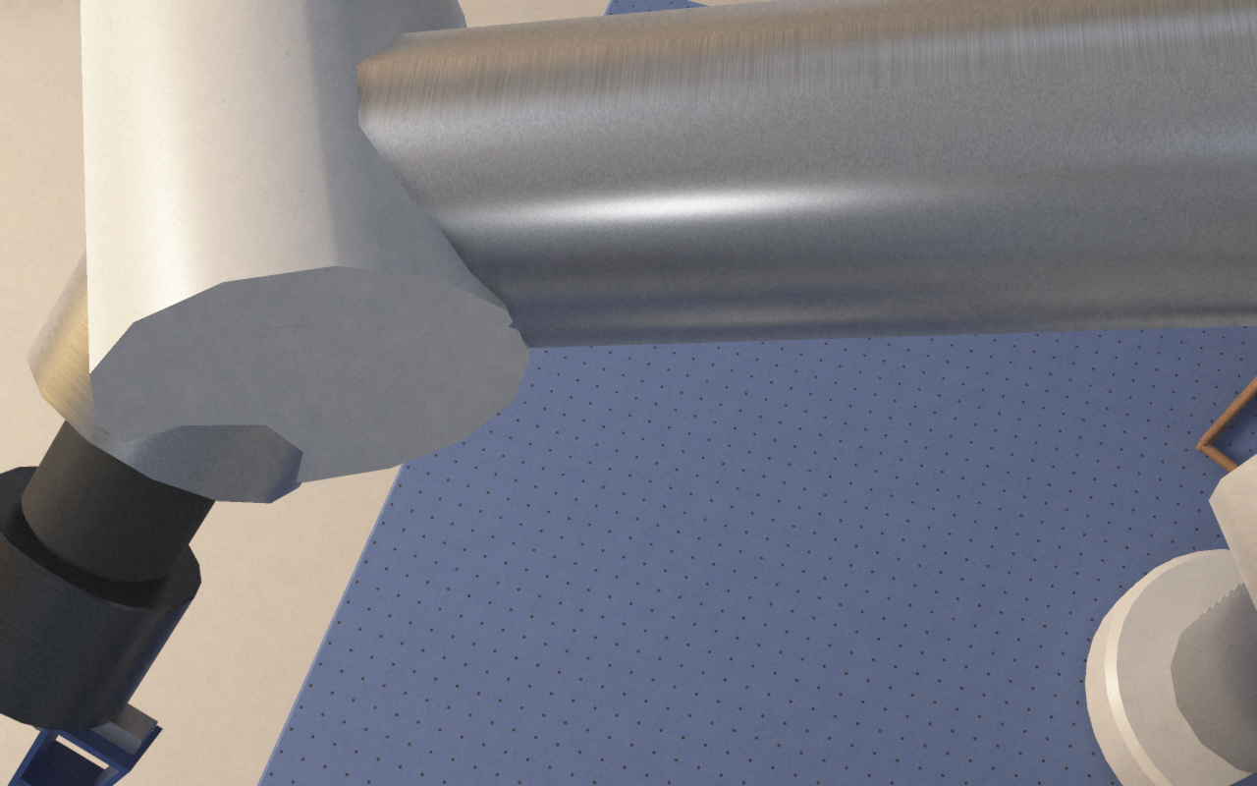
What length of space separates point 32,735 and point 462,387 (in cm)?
121.5

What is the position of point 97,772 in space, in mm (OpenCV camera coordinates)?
(-163, 117, 418)

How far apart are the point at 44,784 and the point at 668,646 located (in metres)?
0.317

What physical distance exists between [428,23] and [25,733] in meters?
1.243

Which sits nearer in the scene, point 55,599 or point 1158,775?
point 55,599

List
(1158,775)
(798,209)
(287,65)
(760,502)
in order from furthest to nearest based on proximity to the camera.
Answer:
(760,502)
(1158,775)
(287,65)
(798,209)

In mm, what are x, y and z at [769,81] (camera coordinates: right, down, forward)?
(30, -67, 292)

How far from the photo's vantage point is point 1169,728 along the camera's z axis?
60.7 centimetres

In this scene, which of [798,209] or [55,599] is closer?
[798,209]

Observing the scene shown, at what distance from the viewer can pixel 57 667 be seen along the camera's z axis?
0.369 m

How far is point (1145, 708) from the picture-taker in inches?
24.04

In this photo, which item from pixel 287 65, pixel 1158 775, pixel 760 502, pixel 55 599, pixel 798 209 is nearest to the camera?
pixel 798 209

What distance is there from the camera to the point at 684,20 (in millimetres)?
312

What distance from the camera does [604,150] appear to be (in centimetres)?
29.9

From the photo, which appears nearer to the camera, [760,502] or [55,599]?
[55,599]

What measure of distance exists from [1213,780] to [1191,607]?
0.079m

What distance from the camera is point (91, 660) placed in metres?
0.372

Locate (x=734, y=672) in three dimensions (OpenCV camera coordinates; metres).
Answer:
(0.050, 0.133, 0.648)

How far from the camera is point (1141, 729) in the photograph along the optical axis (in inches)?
23.86

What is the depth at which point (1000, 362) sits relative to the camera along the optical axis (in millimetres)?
733

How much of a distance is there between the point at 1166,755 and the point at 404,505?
37.4 cm

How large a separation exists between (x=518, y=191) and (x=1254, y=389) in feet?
1.568

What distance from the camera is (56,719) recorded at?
1.238 feet
